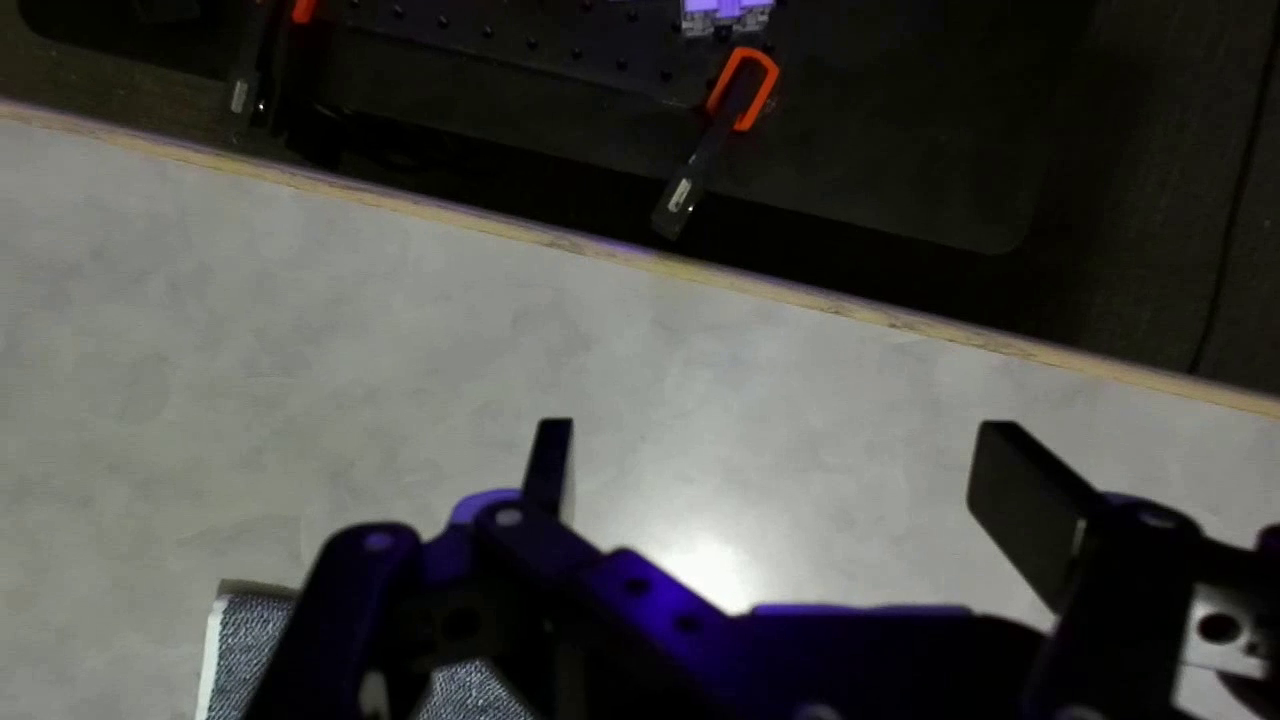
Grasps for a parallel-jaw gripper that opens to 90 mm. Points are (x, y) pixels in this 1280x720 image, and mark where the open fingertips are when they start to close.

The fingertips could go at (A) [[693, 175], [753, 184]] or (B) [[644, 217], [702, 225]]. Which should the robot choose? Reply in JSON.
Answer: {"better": "B", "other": "finger_hits_object"}

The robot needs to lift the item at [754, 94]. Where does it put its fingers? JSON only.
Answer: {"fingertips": [[668, 147], [728, 191]]}

